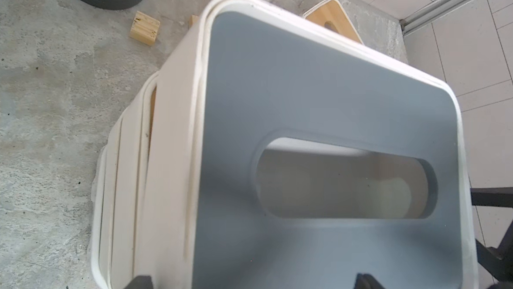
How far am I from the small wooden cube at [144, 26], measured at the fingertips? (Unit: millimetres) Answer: approximately 333 mm
